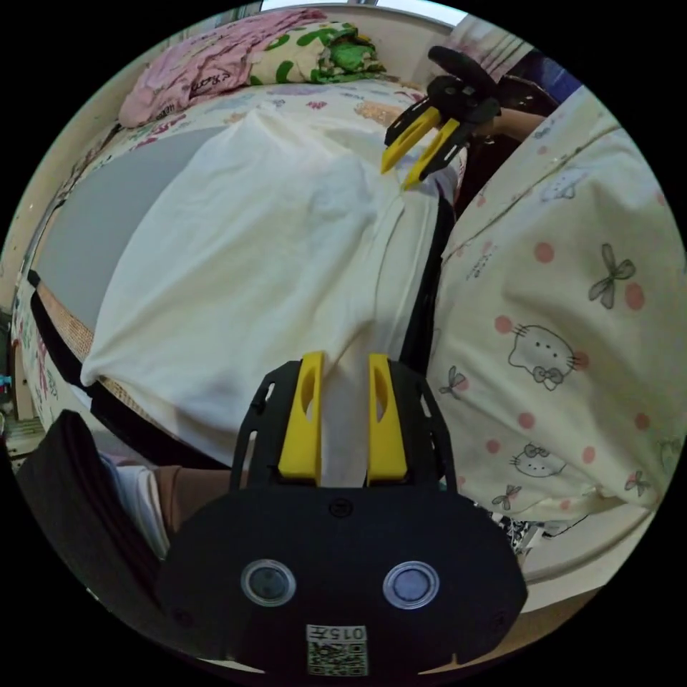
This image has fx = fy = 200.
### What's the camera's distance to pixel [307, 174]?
264 millimeters

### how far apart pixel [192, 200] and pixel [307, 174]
203 millimeters

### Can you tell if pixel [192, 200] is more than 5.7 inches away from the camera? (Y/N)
Y

